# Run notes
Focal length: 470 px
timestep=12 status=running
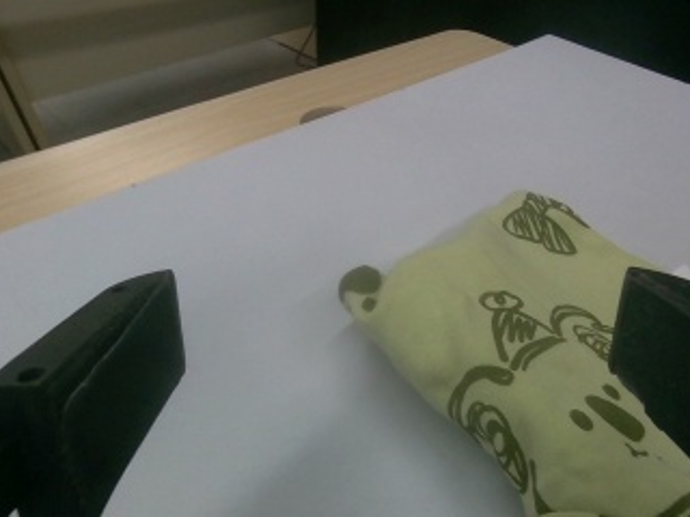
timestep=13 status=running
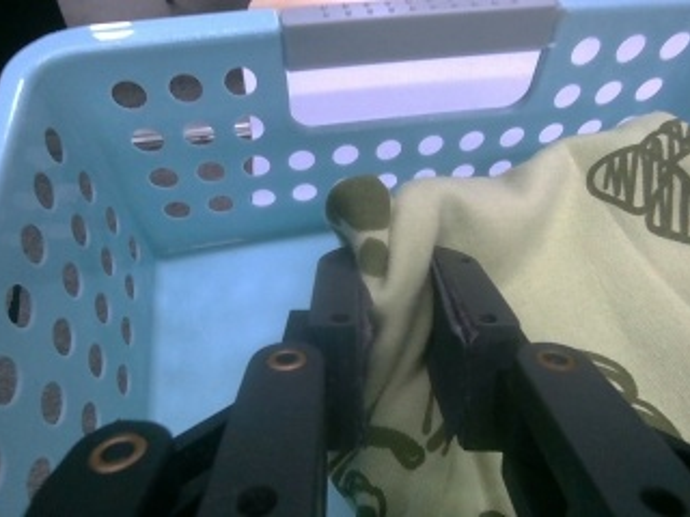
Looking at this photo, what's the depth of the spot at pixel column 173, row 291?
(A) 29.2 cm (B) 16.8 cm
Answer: (B) 16.8 cm
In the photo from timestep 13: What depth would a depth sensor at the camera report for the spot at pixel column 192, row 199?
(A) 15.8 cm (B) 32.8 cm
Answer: (A) 15.8 cm
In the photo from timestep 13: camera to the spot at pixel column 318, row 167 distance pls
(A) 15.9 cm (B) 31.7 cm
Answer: (A) 15.9 cm
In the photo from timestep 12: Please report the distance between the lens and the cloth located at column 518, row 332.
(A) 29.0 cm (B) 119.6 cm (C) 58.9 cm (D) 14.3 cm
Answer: (D) 14.3 cm
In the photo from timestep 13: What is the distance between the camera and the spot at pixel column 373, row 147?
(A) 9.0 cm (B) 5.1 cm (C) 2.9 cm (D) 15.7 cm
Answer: (D) 15.7 cm
